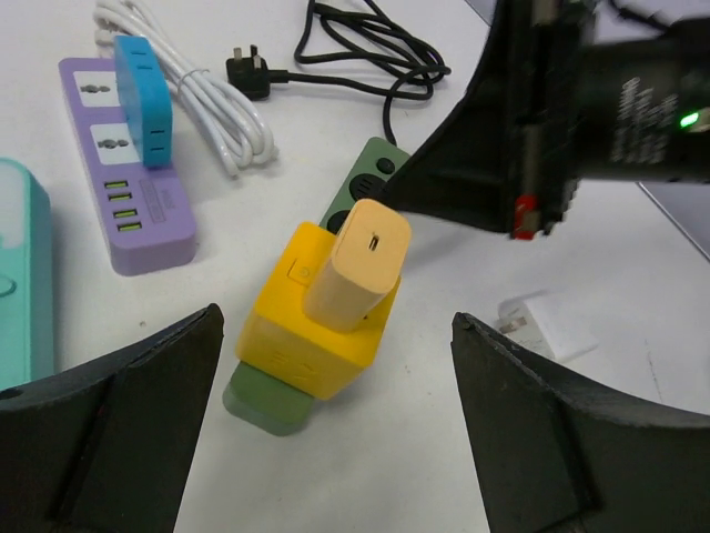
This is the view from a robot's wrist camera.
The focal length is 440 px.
Operator: If every pixel's y is replaced by the image height minus y, which side of the white charger @ (536,321) does the teal power strip @ (26,215) land on, left or right?
Robot: Left.
Operator: From the camera's view, to catch the yellow adapter @ (316,358) before it topples sideways into the teal power strip @ (26,215), put the support on its left or right side?
Robot: Left.
Operator: Say someone nudges the white charger @ (536,321) straight away from the middle of the picture. Would it slide left or right?
Robot: Right.
Operator: In pixel coordinates with the origin at the top-left and y increasing downward, which has the larger y value: the teal power strip @ (26,215) or the yellow adapter @ (316,358)?
Robot: The yellow adapter.
